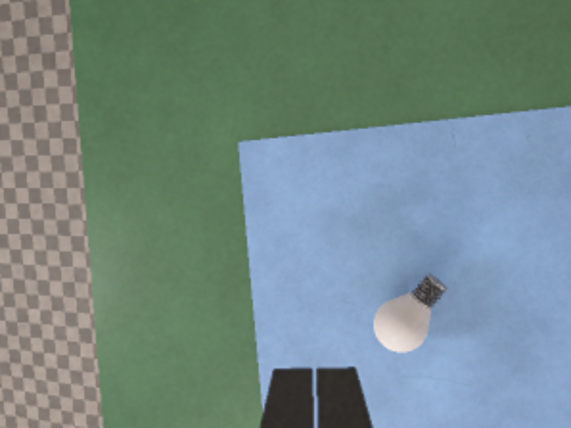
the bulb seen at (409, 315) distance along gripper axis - 0.161 metres
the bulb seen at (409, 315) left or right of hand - right
